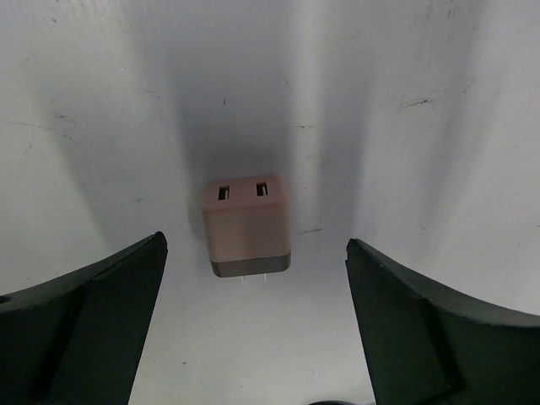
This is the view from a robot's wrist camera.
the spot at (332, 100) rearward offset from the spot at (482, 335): 9.2 cm.
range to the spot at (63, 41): 12.4 cm.
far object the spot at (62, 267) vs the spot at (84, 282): The spot at (62, 267).
